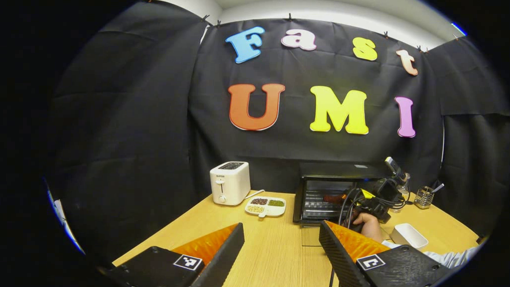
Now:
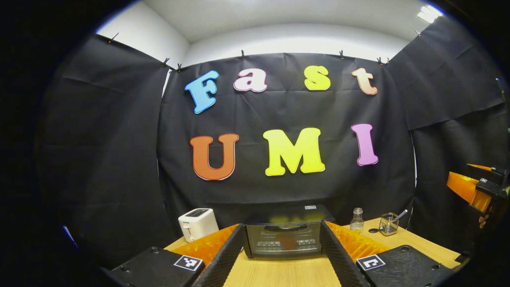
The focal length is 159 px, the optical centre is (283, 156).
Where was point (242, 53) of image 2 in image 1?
[289, 15]
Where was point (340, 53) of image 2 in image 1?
[385, 33]
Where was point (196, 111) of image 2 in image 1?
[237, 61]
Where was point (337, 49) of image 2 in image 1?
[382, 29]
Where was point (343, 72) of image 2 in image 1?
[388, 50]
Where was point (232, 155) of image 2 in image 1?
[276, 105]
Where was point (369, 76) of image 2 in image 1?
[411, 59]
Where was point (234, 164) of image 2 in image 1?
[277, 115]
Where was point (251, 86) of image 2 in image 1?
[300, 44]
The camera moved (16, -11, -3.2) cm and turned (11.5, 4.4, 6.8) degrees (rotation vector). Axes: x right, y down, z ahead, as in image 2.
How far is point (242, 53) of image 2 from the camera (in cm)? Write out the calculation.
In image 1: (289, 15)
Lens distortion: too large to triangulate
Depth by eye ≈ 92.2 cm
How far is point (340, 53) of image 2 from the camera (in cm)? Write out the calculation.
In image 1: (385, 33)
Lens distortion: too large to triangulate
Depth by eye ≈ 99.8 cm
